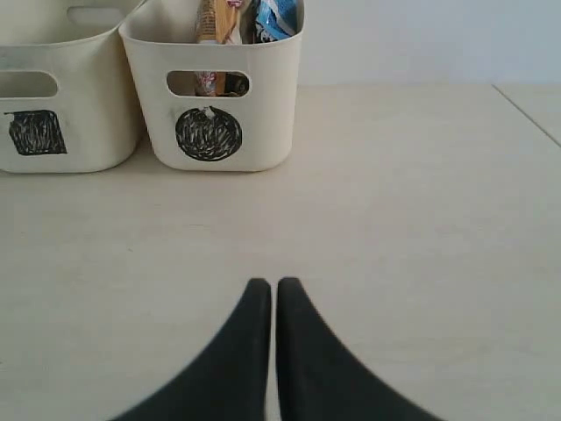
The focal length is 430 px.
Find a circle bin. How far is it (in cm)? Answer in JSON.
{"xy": [267, 104], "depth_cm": 42.2}
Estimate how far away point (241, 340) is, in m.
0.08
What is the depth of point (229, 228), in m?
0.40
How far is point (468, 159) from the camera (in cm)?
49.8
